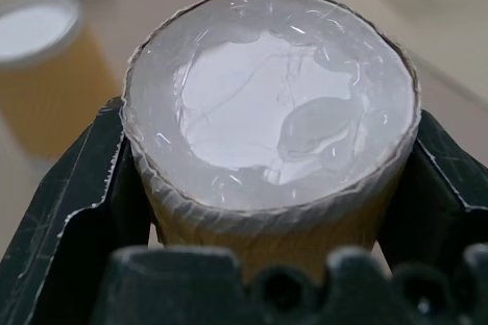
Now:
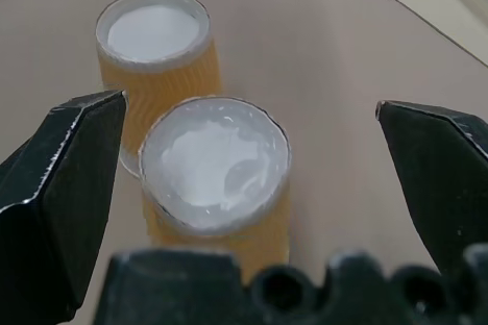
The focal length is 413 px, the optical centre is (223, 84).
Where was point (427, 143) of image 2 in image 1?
on the gripper
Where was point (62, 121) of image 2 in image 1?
on the gripper
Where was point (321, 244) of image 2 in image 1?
hidden
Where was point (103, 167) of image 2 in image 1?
on the gripper
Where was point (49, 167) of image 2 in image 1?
on the gripper
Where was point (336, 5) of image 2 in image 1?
out of view
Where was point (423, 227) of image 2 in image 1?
on the gripper
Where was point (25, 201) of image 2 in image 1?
on the gripper
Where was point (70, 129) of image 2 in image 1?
on the gripper
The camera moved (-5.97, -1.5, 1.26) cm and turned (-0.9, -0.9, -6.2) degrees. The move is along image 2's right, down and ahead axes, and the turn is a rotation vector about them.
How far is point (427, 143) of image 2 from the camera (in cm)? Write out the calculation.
Match in image 1: it moves with the camera, so can't triangulate
Estimated depth ≈ 8.2 cm
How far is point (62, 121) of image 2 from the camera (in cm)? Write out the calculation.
Match in image 1: it moves with the camera, so can't triangulate
Estimated depth ≈ 7.2 cm
